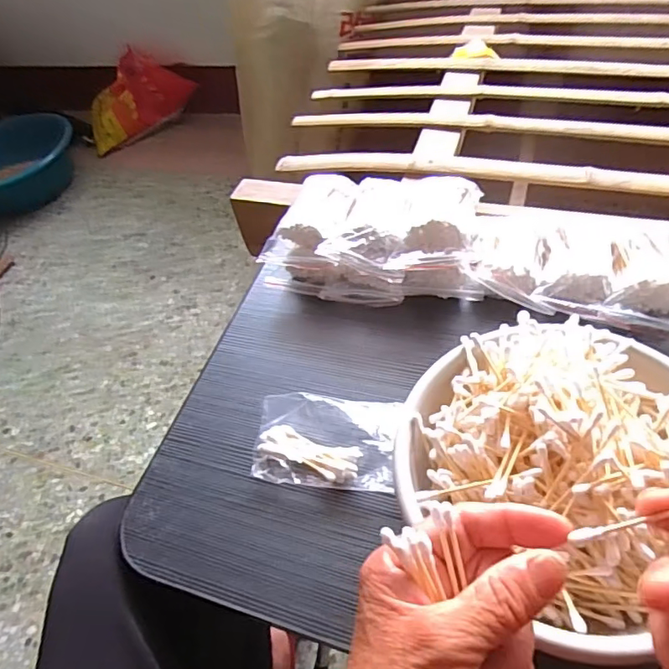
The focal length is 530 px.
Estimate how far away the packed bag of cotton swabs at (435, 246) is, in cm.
46.2
